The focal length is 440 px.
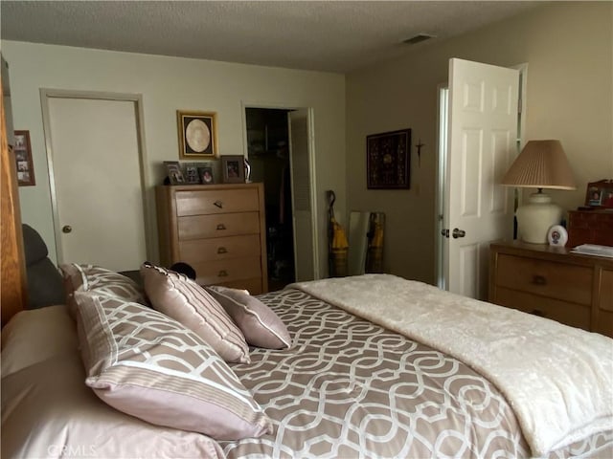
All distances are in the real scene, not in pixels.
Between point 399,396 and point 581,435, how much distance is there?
0.57m

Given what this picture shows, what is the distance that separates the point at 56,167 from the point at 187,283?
2828 millimetres

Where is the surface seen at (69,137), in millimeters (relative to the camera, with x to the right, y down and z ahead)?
(-1973, -769, 3635)

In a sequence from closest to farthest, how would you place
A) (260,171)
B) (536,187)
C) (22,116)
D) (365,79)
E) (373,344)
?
(373,344) < (536,187) < (22,116) < (365,79) < (260,171)

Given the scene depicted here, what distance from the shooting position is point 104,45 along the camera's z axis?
3543 millimetres

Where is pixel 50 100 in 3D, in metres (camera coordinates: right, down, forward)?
(-2.08, -1.04, 3.54)

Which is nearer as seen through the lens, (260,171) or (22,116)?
(22,116)

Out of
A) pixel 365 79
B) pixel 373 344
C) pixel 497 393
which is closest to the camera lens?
pixel 497 393

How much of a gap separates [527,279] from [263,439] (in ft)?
7.09

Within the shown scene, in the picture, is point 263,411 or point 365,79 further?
point 365,79

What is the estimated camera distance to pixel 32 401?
2.85ft

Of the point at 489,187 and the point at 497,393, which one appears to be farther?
the point at 489,187

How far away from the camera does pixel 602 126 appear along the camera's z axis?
259 centimetres

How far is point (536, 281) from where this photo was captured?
2559 millimetres

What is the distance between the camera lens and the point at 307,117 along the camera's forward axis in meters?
4.49

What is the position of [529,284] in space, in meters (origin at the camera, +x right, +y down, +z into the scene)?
(1.33, 0.33, 2.61)

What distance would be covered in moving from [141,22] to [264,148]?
2.65 metres

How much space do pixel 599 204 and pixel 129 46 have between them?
3587mm

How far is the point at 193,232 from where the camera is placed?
371 cm

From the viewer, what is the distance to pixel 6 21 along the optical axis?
2922 mm

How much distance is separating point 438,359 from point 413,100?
306 centimetres

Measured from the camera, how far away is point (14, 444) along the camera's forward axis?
0.77 meters

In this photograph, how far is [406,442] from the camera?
1.05 metres
